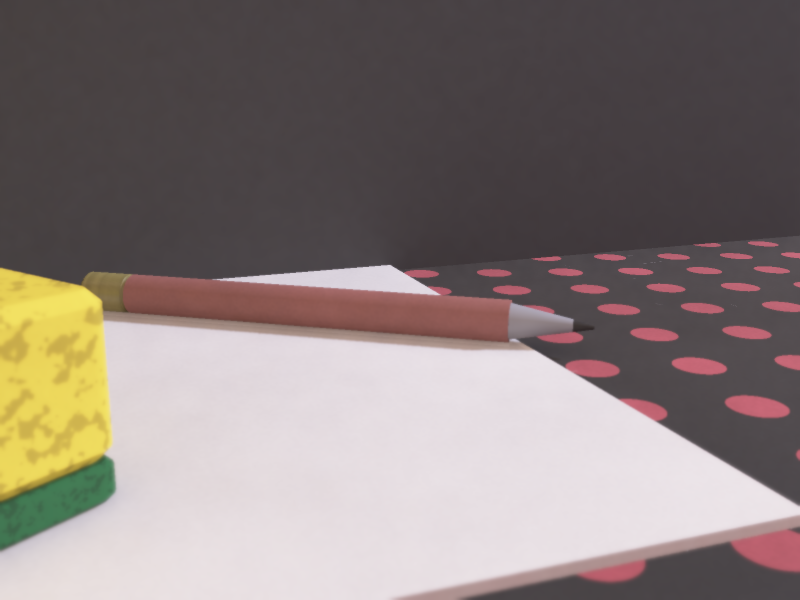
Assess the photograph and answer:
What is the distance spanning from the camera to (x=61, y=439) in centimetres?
10.6

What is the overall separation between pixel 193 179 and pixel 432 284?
0.256 ft

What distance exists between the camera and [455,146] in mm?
275

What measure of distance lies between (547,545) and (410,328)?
0.091 metres

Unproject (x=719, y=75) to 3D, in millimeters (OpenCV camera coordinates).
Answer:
(122, -86, 316)

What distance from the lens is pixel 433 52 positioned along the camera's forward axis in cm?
26.4

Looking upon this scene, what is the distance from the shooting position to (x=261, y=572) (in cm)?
9.9

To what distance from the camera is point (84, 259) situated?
0.766ft

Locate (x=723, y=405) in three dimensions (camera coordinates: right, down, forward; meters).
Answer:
(0.062, 0.020, 0.159)

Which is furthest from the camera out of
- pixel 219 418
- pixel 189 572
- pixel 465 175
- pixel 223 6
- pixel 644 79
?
pixel 644 79

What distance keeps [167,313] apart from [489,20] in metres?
0.143

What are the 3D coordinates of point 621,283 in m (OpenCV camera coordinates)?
(0.070, -0.005, 0.261)

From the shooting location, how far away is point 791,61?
33.0cm

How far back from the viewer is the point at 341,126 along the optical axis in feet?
0.842

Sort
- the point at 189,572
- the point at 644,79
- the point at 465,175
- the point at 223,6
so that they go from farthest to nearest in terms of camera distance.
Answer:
1. the point at 644,79
2. the point at 465,175
3. the point at 223,6
4. the point at 189,572

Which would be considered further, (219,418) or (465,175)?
(465,175)

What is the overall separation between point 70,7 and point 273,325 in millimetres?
101

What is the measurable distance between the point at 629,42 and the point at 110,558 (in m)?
0.258

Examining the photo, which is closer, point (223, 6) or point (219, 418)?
point (219, 418)

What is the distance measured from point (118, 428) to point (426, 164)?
15.8 cm

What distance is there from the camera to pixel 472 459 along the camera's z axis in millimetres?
130

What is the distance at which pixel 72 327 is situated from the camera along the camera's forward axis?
0.105 meters

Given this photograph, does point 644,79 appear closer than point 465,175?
No
